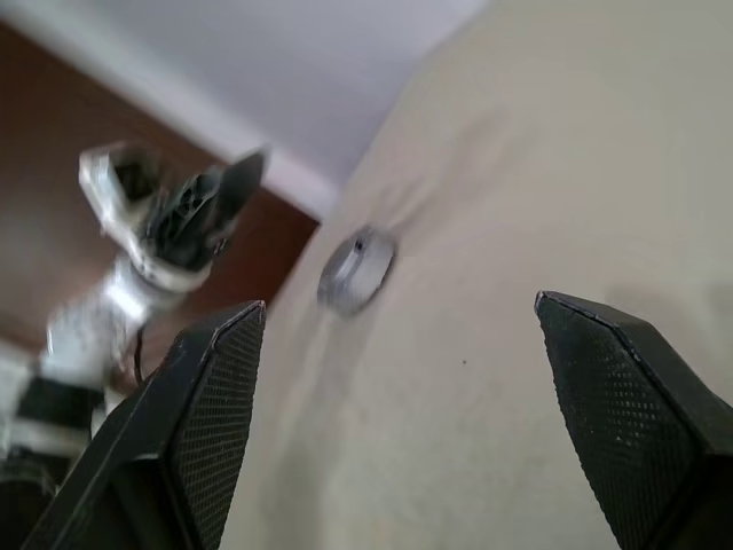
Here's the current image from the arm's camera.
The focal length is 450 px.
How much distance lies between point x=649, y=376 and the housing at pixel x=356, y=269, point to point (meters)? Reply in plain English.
Somewhere around 0.372 meters.
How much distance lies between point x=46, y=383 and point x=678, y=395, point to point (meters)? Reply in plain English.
Somewhere around 0.462 meters.
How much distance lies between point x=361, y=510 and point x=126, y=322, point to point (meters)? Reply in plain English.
Somewhere around 0.261 meters.
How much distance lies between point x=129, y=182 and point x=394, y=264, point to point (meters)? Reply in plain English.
Somewhere around 0.238 meters.
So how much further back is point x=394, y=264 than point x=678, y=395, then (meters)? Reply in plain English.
0.374 meters behind.
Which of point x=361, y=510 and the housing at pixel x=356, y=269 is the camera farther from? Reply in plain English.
It would be the housing at pixel x=356, y=269.
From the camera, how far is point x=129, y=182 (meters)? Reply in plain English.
Estimated at 0.351 meters.
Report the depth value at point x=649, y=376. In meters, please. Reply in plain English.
0.067 meters, roughly.
